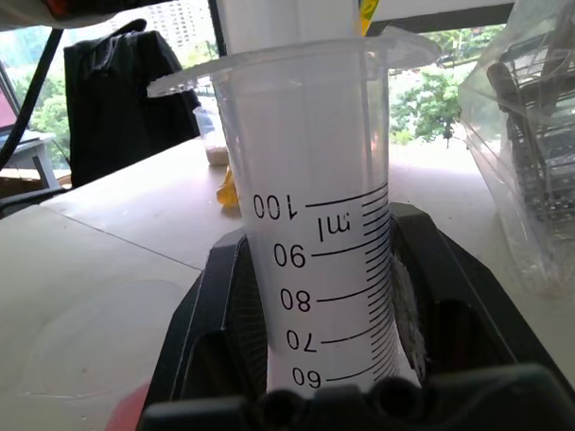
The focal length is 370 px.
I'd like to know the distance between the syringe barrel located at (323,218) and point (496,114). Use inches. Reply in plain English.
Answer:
The 3D distance between the syringe barrel located at (323,218) and point (496,114) comes to 10.3 in.
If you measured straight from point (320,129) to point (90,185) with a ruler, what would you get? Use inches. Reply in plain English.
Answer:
Point (320,129) and point (90,185) sit about 26.0 in from each other.
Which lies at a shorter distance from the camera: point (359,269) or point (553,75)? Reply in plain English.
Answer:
Of the two, point (359,269) and point (553,75), the one nearest the camera is point (359,269).
